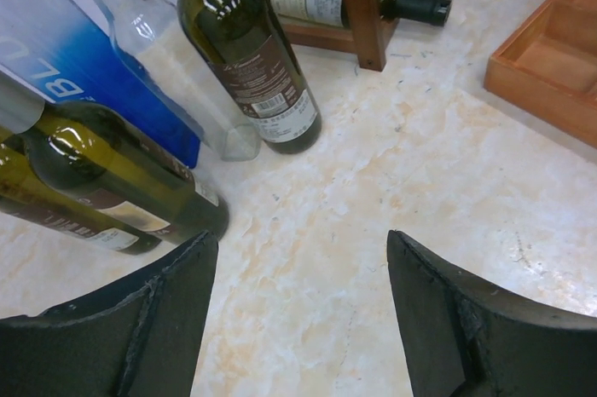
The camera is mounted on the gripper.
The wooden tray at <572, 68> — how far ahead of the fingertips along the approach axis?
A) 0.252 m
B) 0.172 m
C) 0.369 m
A) 0.252 m

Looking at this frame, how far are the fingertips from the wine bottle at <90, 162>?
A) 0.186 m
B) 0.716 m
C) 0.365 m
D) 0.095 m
A) 0.186 m

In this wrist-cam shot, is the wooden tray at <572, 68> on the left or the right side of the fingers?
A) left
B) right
B) right

